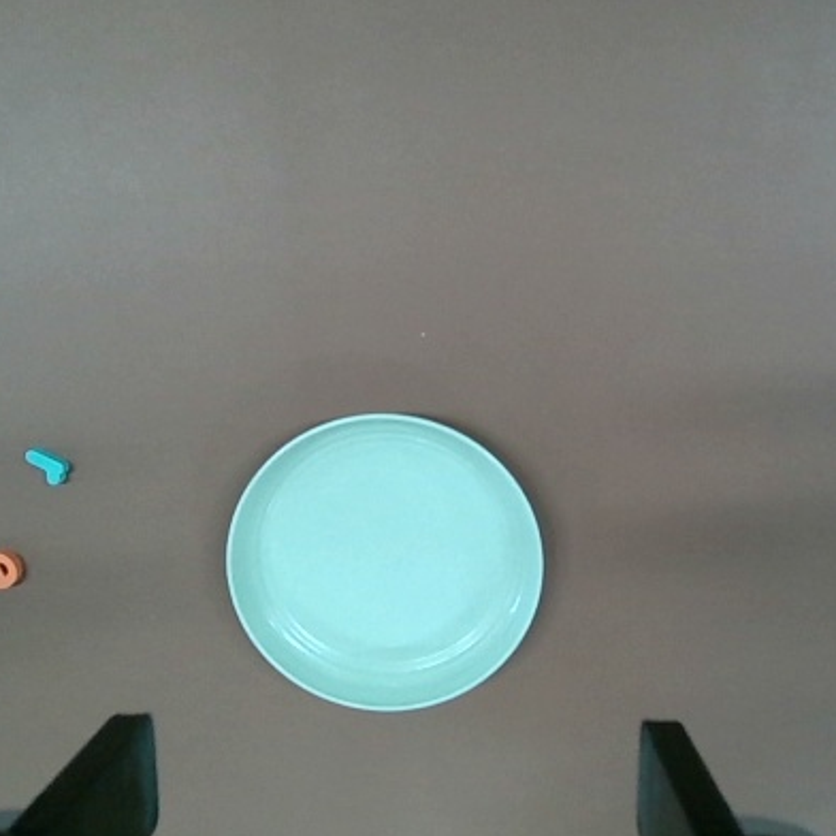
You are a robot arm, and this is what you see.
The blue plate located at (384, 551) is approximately 19.8 centimeters in width.
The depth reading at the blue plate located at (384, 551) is 53.6 centimeters.
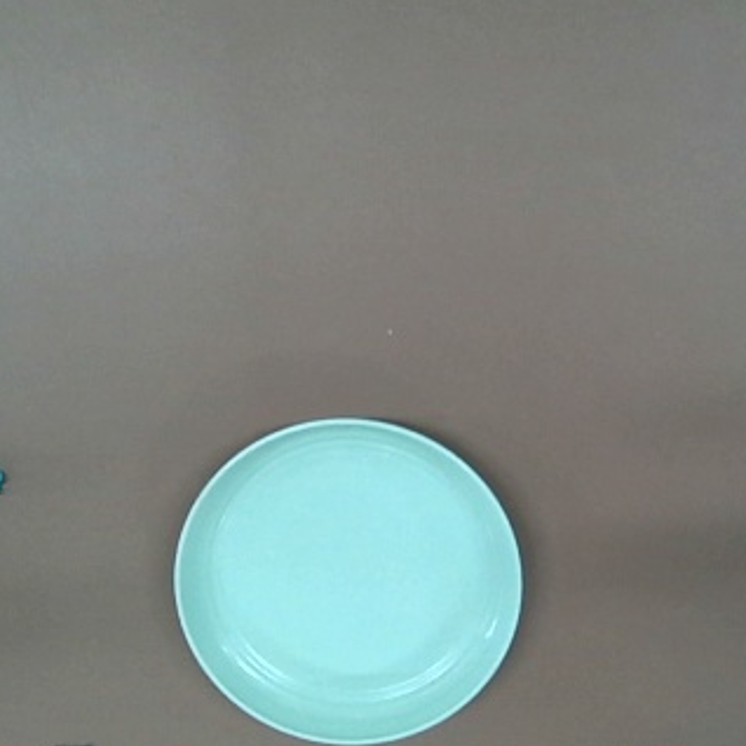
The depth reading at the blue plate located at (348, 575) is 53.8 centimeters.
